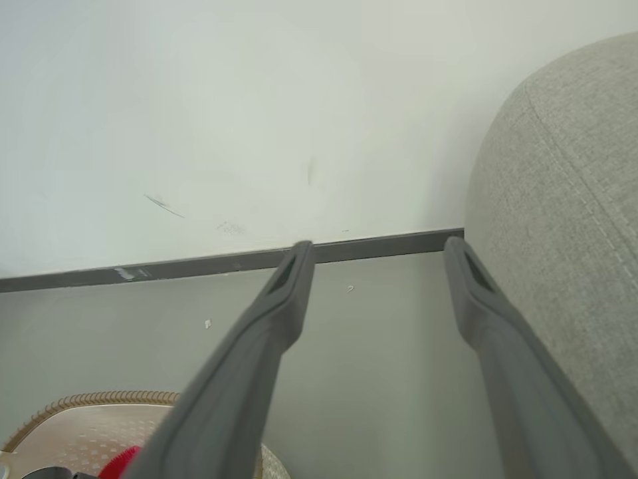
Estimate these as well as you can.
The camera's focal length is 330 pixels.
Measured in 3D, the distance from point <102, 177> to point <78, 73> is 11 centimeters.
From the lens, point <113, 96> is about 38 centimeters away.
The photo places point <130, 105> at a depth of 39 centimeters.
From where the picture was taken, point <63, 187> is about 44 centimeters away.
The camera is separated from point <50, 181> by 44 centimeters.
